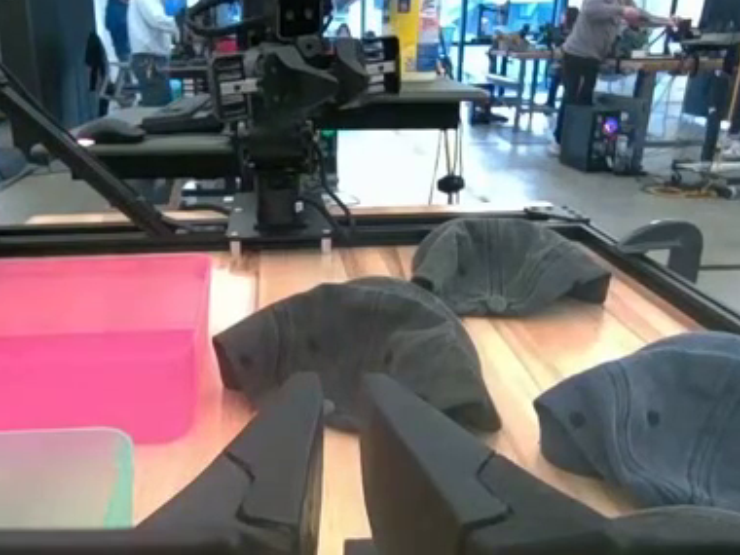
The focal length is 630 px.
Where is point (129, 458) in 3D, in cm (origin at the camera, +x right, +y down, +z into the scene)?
(-10.9, 8.2, 27.4)

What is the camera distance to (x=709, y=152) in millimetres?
4709

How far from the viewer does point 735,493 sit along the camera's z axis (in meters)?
0.357

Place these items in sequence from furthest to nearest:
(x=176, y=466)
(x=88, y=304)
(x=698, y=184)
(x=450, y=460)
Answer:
(x=698, y=184) > (x=88, y=304) > (x=176, y=466) > (x=450, y=460)

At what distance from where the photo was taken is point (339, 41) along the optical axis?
56.0 cm

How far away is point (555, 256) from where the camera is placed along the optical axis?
60.4 cm

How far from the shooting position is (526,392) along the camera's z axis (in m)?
0.467

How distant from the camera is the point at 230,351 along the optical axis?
0.426 metres

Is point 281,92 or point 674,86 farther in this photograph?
point 674,86

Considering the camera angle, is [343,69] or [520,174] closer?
[343,69]

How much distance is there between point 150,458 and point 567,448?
0.814 feet

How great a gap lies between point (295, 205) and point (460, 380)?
42.3 cm

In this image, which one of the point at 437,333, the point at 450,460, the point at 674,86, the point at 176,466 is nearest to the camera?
the point at 450,460

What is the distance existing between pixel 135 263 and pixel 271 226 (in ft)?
0.822

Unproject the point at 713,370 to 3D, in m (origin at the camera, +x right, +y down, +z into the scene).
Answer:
(0.202, 0.056, 0.401)

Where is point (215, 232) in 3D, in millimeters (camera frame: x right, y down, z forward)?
(-190, -55, 759)

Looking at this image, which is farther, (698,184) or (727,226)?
(698,184)

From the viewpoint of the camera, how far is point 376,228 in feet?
2.613

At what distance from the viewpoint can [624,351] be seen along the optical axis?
0.534m

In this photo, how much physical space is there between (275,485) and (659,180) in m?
5.038

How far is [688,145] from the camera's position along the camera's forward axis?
498.4cm

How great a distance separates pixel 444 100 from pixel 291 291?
63.1cm

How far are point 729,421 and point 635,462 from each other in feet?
0.242
